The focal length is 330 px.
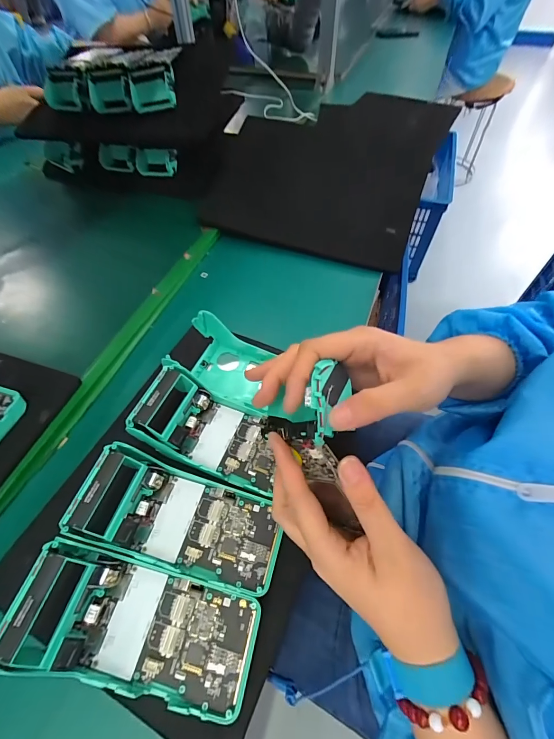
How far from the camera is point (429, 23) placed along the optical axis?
4.831ft

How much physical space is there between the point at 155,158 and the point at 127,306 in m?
0.705

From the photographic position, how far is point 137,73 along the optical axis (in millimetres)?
508

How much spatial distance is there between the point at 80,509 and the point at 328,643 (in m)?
0.311

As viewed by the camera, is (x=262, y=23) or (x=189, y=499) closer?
(x=189, y=499)

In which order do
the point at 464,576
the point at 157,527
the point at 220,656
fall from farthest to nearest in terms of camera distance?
1. the point at 157,527
2. the point at 220,656
3. the point at 464,576

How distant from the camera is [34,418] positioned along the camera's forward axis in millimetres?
348

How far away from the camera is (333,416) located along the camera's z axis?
21.5cm

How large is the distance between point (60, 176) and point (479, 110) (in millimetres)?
2253

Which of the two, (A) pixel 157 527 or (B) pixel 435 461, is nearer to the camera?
(A) pixel 157 527

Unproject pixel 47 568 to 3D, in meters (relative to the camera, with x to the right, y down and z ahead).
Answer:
(-0.162, 0.140, 0.229)

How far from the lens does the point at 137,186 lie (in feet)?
2.088

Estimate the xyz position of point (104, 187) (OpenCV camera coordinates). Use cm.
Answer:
(-34.9, -36.8, 65.8)

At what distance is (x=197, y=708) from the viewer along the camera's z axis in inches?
8.96

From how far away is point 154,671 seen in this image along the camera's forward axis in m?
0.236

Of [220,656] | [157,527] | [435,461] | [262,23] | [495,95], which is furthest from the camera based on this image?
[495,95]

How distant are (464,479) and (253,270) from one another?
0.430 meters

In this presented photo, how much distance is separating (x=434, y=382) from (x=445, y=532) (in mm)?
111

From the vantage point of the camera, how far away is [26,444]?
337 millimetres

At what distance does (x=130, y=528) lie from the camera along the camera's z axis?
26.5cm

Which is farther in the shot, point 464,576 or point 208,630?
point 208,630

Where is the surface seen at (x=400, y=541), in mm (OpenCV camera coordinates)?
(78, 109, 205)

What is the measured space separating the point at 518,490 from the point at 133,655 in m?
0.296
